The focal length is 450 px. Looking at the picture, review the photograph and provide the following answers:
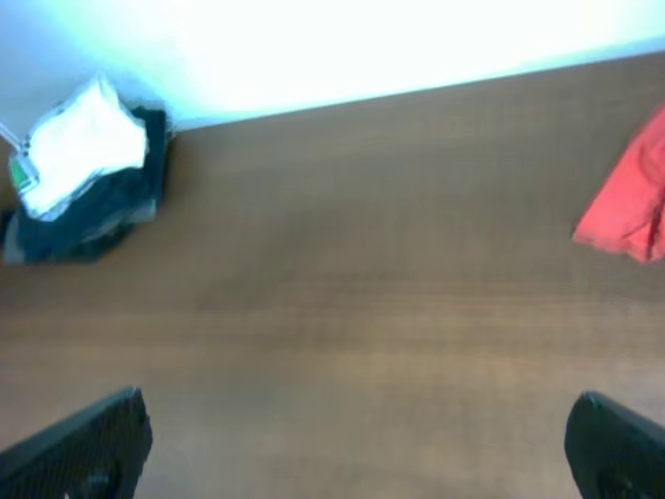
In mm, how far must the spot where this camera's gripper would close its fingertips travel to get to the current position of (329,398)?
411

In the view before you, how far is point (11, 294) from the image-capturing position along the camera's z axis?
787 millimetres

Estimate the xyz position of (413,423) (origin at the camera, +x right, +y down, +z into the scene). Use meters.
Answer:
(0.081, 0.172, 0.440)

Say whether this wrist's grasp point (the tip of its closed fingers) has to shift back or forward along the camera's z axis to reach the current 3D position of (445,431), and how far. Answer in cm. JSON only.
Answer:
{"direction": "forward", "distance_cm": 33.1}

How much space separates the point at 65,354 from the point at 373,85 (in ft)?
2.085

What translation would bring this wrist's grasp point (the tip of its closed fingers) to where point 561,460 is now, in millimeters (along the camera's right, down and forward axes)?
(195, 150, 284)

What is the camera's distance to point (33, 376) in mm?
653

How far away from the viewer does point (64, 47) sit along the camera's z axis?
2.708 feet

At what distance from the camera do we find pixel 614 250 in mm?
474

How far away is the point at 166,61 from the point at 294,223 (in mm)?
407

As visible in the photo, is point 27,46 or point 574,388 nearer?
point 574,388

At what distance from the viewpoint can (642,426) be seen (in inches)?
2.84

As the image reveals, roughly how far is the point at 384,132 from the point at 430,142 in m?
0.085

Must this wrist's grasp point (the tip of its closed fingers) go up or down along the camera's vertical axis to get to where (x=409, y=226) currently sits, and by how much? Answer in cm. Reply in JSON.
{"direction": "up", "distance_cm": 6.5}

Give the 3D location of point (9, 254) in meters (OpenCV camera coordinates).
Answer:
(-0.550, 0.008, 0.792)

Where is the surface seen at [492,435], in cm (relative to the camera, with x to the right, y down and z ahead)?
(14.9, 17.3, 40.9)

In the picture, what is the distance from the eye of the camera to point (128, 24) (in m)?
0.763

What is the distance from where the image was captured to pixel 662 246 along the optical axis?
1.465 feet

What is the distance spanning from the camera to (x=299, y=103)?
0.834m

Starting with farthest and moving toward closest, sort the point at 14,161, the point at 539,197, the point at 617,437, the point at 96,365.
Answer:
1. the point at 14,161
2. the point at 96,365
3. the point at 539,197
4. the point at 617,437

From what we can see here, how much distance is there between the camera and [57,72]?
0.875 metres

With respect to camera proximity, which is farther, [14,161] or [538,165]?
[14,161]

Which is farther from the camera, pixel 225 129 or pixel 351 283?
pixel 225 129

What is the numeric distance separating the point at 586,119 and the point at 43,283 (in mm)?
885

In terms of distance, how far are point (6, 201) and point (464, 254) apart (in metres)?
0.982

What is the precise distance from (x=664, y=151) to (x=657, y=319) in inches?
9.04

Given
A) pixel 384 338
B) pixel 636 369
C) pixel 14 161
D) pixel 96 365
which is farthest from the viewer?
pixel 14 161
